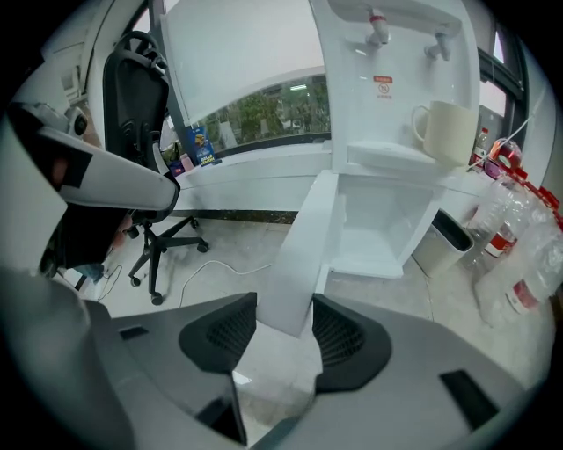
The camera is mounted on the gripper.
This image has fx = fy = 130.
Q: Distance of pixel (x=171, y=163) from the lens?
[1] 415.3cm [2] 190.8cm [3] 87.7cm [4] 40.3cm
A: [3]
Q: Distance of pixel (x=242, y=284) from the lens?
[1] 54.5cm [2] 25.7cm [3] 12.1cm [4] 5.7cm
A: [1]
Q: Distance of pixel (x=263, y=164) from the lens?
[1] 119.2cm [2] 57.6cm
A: [2]
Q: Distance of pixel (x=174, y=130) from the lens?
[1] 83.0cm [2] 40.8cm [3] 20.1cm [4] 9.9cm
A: [1]
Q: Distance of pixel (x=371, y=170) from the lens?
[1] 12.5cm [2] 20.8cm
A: [2]
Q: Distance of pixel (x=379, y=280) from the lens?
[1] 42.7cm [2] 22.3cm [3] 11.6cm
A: [1]
